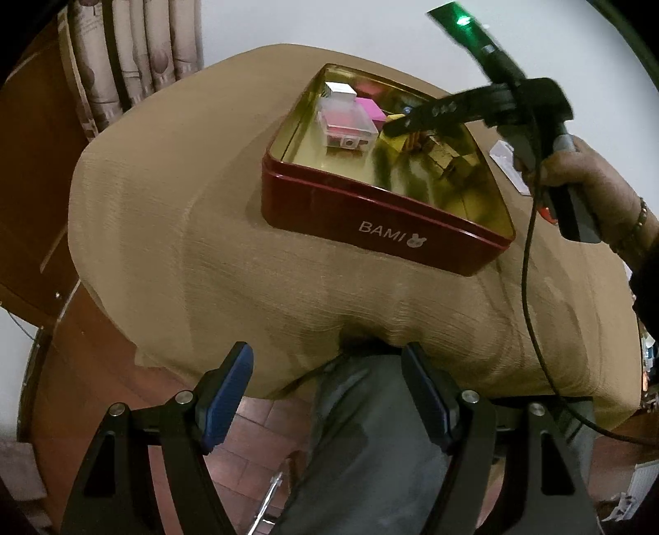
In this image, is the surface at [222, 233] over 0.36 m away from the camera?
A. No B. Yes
A
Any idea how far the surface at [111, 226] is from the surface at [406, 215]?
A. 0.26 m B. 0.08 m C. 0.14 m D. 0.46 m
A
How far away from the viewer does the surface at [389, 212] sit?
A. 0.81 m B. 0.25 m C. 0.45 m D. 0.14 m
D
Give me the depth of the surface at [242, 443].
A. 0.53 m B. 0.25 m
A
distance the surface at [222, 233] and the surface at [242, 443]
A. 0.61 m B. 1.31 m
A
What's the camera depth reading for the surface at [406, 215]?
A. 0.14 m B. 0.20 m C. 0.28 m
A
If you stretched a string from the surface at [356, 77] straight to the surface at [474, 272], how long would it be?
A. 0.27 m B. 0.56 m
A
